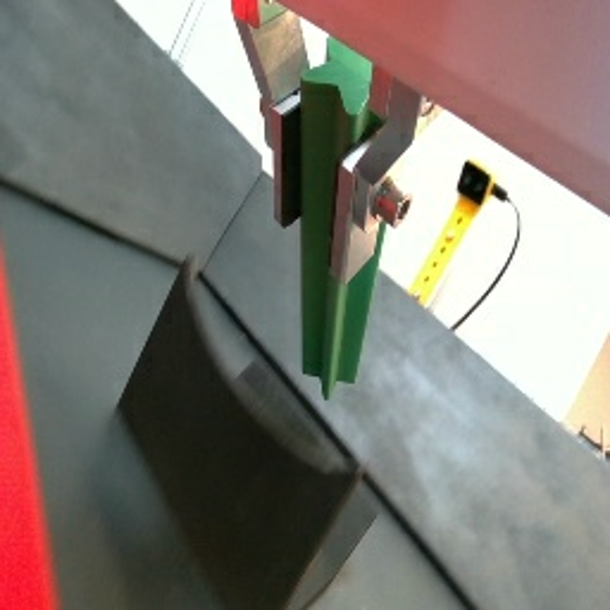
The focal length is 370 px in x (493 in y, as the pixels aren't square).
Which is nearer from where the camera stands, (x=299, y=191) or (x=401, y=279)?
(x=299, y=191)

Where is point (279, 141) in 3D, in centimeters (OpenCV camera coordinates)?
(-0.6, -4.4, 13.2)

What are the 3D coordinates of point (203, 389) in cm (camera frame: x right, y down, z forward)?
(-4.4, 2.9, 17.5)

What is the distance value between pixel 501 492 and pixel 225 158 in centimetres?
47.4

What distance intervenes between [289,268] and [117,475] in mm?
361

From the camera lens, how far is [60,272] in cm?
26.8

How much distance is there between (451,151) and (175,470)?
0.609 metres

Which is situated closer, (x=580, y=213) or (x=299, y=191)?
(x=299, y=191)

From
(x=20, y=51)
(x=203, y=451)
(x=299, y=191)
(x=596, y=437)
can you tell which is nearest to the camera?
(x=299, y=191)

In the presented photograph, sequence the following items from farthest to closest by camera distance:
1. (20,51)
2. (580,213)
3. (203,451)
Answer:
1. (580,213)
2. (20,51)
3. (203,451)

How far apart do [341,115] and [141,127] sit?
1.240 feet

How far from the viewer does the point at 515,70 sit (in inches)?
2.51

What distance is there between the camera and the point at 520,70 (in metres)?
0.063

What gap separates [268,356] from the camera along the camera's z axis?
1.407ft

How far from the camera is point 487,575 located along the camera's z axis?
0.313m

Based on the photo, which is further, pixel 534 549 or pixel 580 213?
pixel 580 213

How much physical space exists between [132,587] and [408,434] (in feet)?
0.989

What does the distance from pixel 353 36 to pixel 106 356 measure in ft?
0.689

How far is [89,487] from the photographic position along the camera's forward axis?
154mm

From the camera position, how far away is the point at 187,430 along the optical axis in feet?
0.581

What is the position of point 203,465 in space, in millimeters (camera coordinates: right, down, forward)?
(-43, 54, 169)

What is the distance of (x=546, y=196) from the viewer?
536mm

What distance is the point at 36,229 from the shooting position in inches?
11.56
